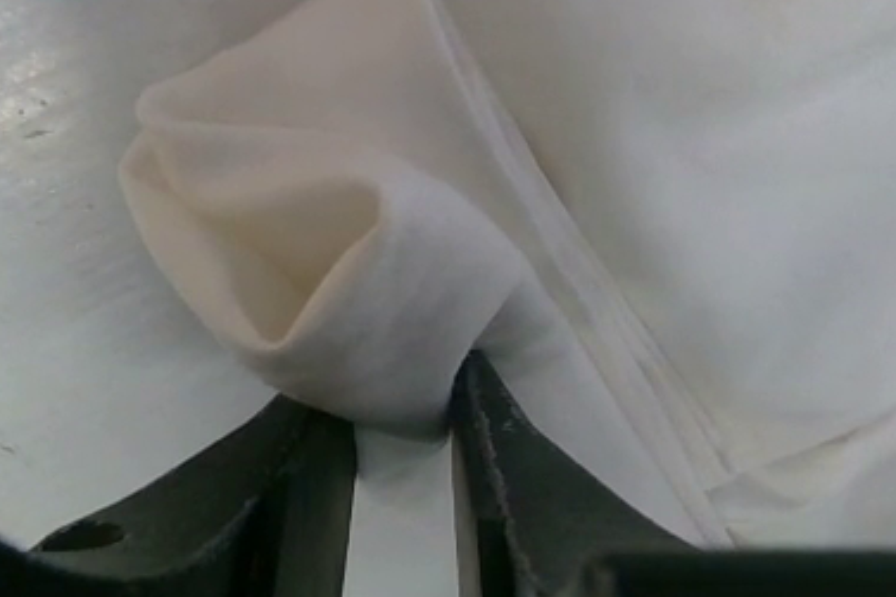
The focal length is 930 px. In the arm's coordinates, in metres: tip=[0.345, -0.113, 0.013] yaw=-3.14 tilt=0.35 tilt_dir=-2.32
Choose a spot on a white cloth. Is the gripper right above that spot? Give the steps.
White cloth: pixel (837, 41)
Where the gripper would land: (403, 366)
Gap right in the image ≈ 0.060 m
Gap up in the image ≈ 0.053 m
Image right, in the arm's axes = (cos(yaw), sin(yaw)) = (cos(-3.14), sin(-3.14)) = (-1.000, -0.002)
Image up, in the arm's axes = (-sin(yaw), cos(yaw)) = (0.002, -1.000)
Move = gap right · image right + gap up · image up = 0.060 · (-1.000, -0.002) + 0.053 · (0.002, -1.000) = (-0.060, -0.053) m
New position = tip + move = (0.345, -0.113) + (-0.060, -0.053) = (0.285, -0.166) m
Length of the move = √((-0.060)² + (-0.053)²) = 0.080 m
Lined up (within 0.02 m)? 0.080 ≥ 0.02, so no
